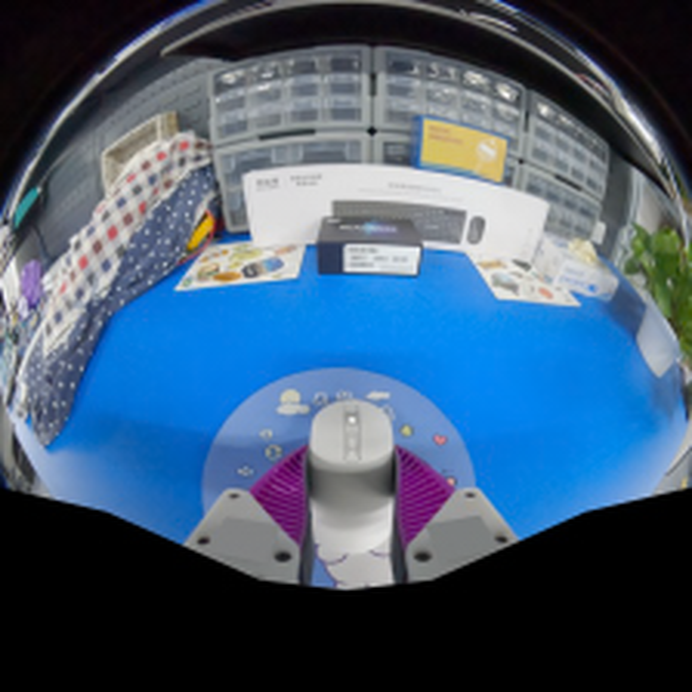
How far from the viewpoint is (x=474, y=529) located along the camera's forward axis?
69 millimetres

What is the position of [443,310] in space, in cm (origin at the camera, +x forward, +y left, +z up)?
(32.1, -12.0, 4.3)

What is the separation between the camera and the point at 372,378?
0.812ft

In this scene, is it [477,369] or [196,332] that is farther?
[196,332]

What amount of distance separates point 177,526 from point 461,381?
0.29 meters

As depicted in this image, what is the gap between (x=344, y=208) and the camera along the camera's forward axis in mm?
385

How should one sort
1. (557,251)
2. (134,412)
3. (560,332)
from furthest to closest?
(557,251)
(560,332)
(134,412)

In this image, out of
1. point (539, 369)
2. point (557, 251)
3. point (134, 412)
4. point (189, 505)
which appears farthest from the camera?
point (557, 251)

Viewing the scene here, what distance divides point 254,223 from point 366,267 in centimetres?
21.0

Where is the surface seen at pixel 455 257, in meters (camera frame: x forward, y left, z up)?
(0.417, -0.185, 0.148)

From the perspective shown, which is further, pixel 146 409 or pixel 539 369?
pixel 539 369

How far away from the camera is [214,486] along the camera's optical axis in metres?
0.17

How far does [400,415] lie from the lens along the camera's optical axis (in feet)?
0.72

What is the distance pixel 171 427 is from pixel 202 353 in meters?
0.10

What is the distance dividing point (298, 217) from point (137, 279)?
0.983 feet

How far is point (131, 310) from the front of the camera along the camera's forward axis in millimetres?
337

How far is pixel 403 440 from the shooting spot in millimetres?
205

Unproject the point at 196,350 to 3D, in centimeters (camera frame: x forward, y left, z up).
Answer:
(27.8, 17.3, -0.6)

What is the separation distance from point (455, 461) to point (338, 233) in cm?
31.4

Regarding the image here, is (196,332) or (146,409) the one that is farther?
(196,332)

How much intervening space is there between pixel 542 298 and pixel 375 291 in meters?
0.28

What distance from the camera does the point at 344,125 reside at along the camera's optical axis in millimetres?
330

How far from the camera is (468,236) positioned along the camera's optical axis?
403 mm
